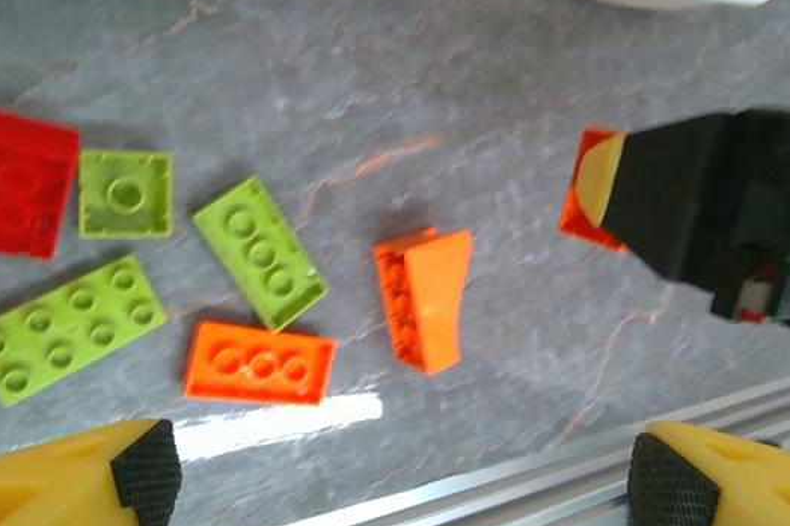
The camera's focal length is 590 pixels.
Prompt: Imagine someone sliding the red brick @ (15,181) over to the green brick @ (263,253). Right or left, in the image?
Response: right

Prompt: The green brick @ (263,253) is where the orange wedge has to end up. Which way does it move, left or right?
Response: left

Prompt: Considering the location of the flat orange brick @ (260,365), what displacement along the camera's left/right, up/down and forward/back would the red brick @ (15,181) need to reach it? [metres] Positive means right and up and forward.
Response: 0.069, -0.078, 0.066

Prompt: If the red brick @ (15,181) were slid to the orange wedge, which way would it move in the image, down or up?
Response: down

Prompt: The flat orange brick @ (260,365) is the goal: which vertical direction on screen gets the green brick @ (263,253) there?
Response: down

